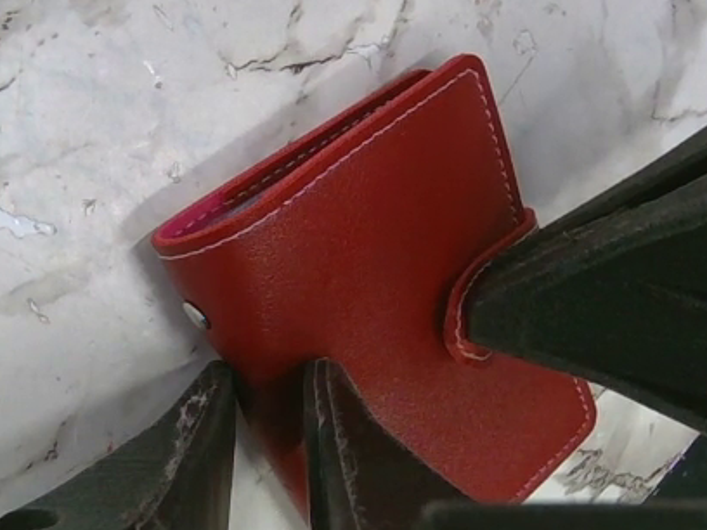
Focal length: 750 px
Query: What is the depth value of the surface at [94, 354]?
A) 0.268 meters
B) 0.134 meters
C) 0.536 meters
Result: B
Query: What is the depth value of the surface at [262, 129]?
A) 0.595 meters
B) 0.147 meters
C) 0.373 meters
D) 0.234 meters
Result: B
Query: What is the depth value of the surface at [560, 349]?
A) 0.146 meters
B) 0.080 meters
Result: A
